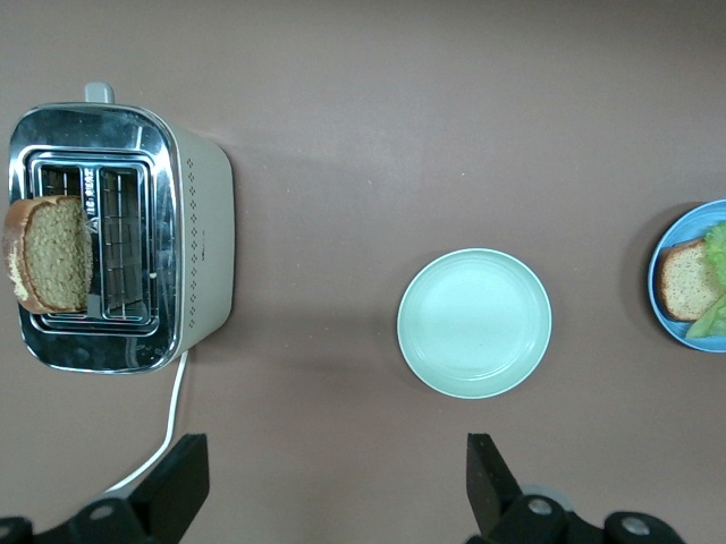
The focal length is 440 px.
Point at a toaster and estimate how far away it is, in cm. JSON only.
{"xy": [152, 184], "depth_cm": 39.0}
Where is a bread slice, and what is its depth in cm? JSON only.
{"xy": [47, 238], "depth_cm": 37.4}
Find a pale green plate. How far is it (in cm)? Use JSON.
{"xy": [474, 312], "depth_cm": 58.1}
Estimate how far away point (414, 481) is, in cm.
61.7
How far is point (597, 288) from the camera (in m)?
0.582
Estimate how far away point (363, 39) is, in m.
0.546
